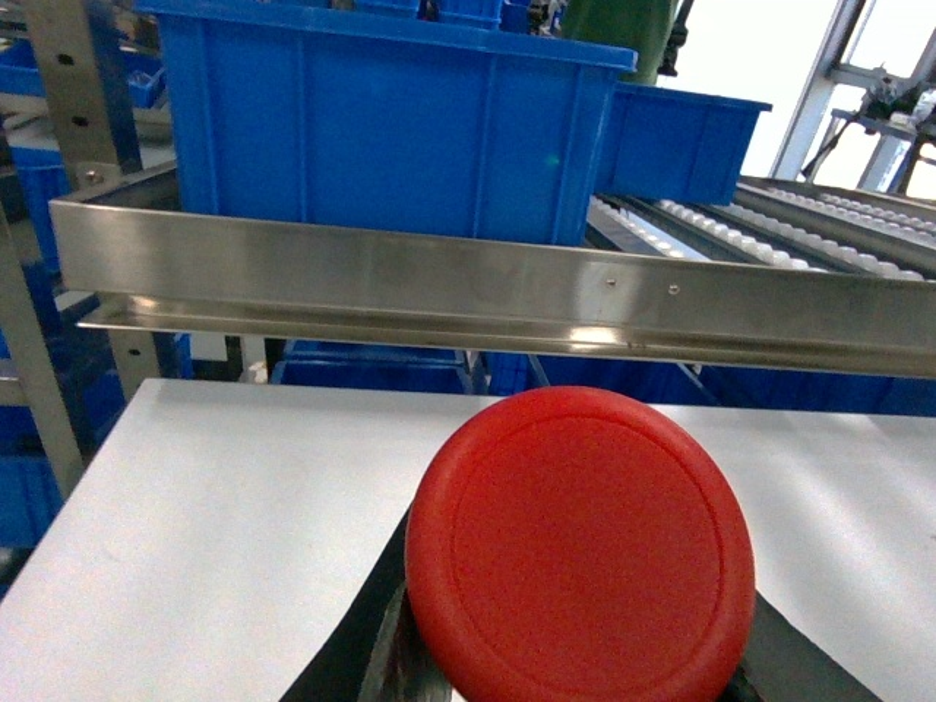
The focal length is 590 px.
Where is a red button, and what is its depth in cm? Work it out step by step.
Pixel: (579, 562)
Opposite edges: (407, 544), (749, 544)
Apparent size = 749 - 407 = 342 px
True size ~ 3.8 cm
Distance = focal length * true size / apparent size = 590 * 3.8 / 342 = 6.6 cm
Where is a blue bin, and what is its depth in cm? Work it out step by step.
Pixel: (366, 120)
Opposite edges: (173, 102), (599, 141)
Apparent size = sqrt((599 - 173)**2 + (141 - 102)**2) = 428 px
True size ~ 32.1 cm
Distance = focal length * true size / apparent size = 590 * 32.1 / 428 = 44.2 cm
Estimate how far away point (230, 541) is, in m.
0.427
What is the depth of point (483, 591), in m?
0.063
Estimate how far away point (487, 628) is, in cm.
6.2
